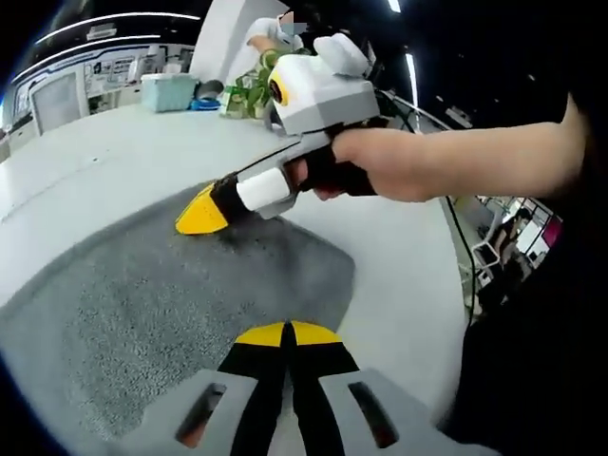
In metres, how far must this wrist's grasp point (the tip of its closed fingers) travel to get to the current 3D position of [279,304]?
0.013

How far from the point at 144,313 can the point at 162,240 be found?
6.4 cm

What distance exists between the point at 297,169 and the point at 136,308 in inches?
5.49

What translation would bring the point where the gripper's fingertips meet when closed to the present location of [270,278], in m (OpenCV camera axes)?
(-0.016, -0.015, 0.023)

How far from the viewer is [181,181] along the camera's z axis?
21.8 cm

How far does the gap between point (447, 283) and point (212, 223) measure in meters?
0.321

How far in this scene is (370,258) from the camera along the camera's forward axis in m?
0.220

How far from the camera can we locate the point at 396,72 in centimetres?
316.2

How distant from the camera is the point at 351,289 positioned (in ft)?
0.578

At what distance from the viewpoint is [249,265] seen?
5.90 inches

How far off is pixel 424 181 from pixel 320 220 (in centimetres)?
14.0

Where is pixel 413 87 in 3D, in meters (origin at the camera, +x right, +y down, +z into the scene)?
(2.894, -3.504, 3.351)

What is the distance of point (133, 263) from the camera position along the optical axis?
0.112 m

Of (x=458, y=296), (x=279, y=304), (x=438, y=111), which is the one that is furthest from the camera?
(x=438, y=111)

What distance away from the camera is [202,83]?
19.56 inches

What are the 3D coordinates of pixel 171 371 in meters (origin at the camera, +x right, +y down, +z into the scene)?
(-0.069, 0.078, 0.074)

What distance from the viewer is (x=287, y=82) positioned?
111mm

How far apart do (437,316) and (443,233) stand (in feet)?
0.937

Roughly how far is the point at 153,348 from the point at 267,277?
97mm

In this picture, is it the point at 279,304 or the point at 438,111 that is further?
the point at 438,111

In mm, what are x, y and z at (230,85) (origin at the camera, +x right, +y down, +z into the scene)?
(-197, -438, 470)

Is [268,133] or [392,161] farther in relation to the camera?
[268,133]

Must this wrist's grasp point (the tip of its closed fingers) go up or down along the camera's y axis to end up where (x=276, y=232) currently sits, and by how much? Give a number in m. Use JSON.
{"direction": "up", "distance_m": 0.049}

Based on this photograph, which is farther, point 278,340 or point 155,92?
point 155,92

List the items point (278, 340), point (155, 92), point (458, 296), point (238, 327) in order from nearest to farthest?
1. point (278, 340)
2. point (238, 327)
3. point (458, 296)
4. point (155, 92)

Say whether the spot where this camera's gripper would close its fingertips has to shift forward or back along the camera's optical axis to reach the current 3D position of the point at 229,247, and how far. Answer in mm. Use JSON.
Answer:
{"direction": "forward", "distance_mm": 31}

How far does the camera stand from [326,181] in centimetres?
14.6
